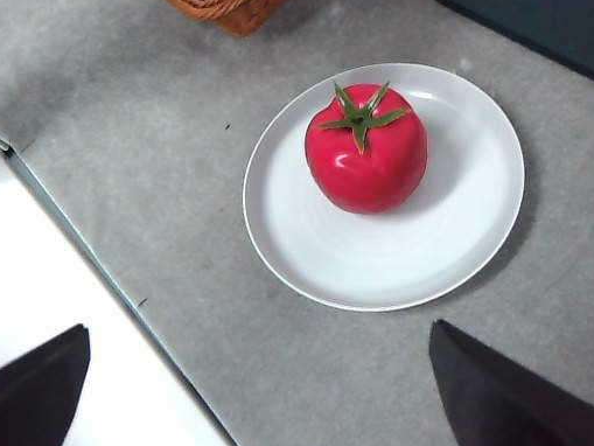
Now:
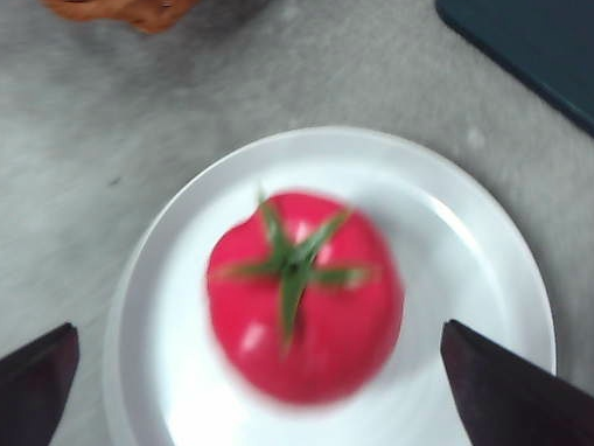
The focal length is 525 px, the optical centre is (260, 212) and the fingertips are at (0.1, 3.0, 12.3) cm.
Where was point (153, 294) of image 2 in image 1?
[266, 179]
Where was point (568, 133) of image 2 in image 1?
[524, 53]
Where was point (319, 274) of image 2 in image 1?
[375, 119]
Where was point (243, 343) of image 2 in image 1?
[336, 164]
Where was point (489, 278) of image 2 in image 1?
[483, 138]
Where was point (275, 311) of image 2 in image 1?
[352, 143]
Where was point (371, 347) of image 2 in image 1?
[409, 157]
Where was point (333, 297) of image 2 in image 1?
[384, 130]
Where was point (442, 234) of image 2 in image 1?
[451, 119]
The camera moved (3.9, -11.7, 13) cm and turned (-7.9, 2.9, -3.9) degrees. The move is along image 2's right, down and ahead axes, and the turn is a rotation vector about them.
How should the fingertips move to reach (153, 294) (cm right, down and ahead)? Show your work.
Same point in image 1: (266, 179)
Lens distortion: small
Without the rotation = (266, 179) rotated by (7.9, -2.9, 3.9) degrees = (244, 105)
Disparity in y = 105 − 294 = -189 px
Pixels from centre = 105 − 212 = -107 px
Depth = (focal length × move down − pixels from centre × move ahead) ÷ disparity = (525 × (-11.7) − (-107) × 13) ÷ (-189) = (-6142.5 − (-1391)) ÷ (-189) = -4751.5 ÷ (-189) = 25.1 cm
Right of the camera = (x − centre x) × depth ÷ focal length = (153 − 260) × 25.1 ÷ 525 = -5.1 cm
Down from the camera = (y − centre y) × depth ÷ focal length = (294 − 212) × 25.1 ÷ 525 = 3.9 cm
From the fingertips = (right, down, depth) − fingertips = (-5.1, 3.9, 25.1) − (0.1, 3.0, 12.3) = (-5.2, 0.9, 12.8) cm
Between the fingers? no
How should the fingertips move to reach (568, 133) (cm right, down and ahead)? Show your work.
Same point in image 1: (524, 53)
Lens distortion: small
Without the rotation = (524, 53) rotated by (7.9, -2.9, 3.9) degrees = (517, -6)
Disparity in y = -6 − 133 = -139 px
Pixels from centre = -6 − 212 = -218 px
Depth = (focal length × move down − pixels from centre × move ahead) ÷ disparity = (525 × (-11.7) − (-218) × 13) ÷ (-139) = (-6142.5 − (-2834)) ÷ (-139) = -3308.5 ÷ (-139) = 23.8 cm
Right of the camera = (x − centre x) × depth ÷ focal length = (568 − 260) × 23.8 ÷ 525 = 14.0 cm
Down from the camera = (y − centre y) × depth ÷ focal length = (133 − 212) × 23.8 ÷ 525 = -3.6 cm
From the fingertips = (right, down, depth) − fingertips = (14.0, -3.6, 23.8) − (0.1, 3.0, 12.3) = (13.9, -6.6, 11.5) cm
Between the fingers? no
